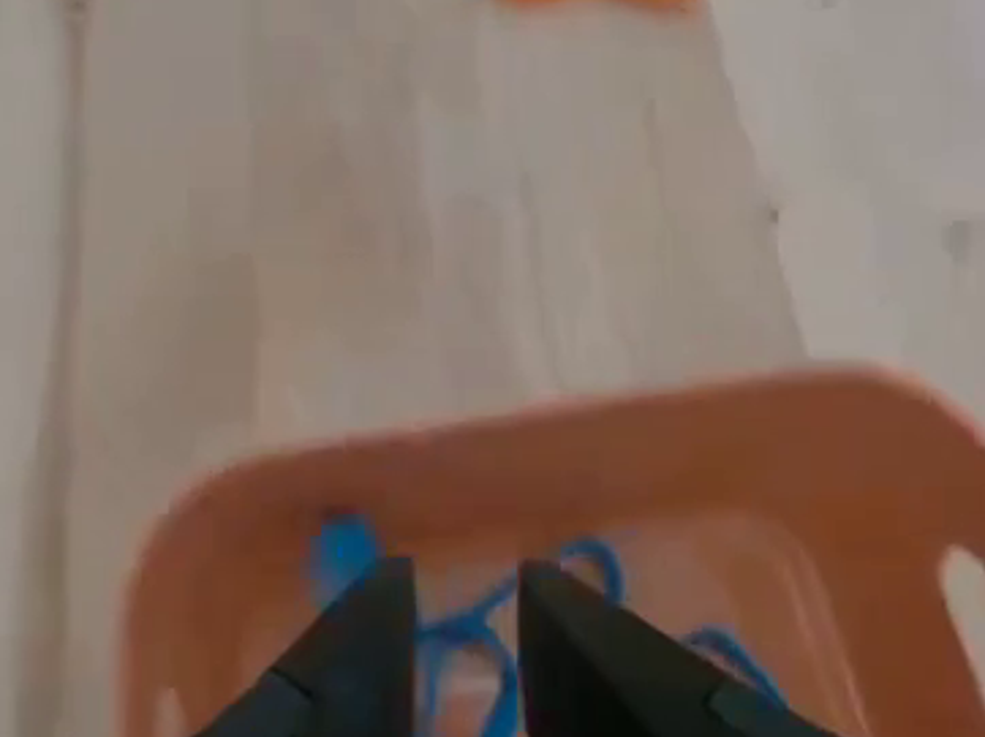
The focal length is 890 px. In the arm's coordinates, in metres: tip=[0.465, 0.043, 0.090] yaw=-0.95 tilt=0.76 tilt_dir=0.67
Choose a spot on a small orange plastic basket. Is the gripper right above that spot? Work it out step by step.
Small orange plastic basket: at (782, 493)
Going straight down, the gripper lands at: (462, 687)
Offset right in the image ≈ 0.070 m
Offset up in the image ≈ 0.039 m
Image right, in the arm's axes = (cos(yaw), sin(yaw)) = (cos(-0.95), sin(-0.95)) = (0.582, -0.813)
Image up, in the arm's axes = (-sin(yaw), cos(yaw)) = (0.813, 0.582)
Move = offset right × image right + offset up × image up = 0.070 × (0.582, -0.813) + 0.039 × (0.813, 0.582) = (0.072, -0.034) m
Goal = tip + move = (0.465, 0.043) + (0.072, -0.034) = (0.537, 0.009) m
Distance to move = √(0.072² + (-0.034)²) = 0.080 m
Lined up (within 0.02 m)? 0.080 ≥ 0.02, so no
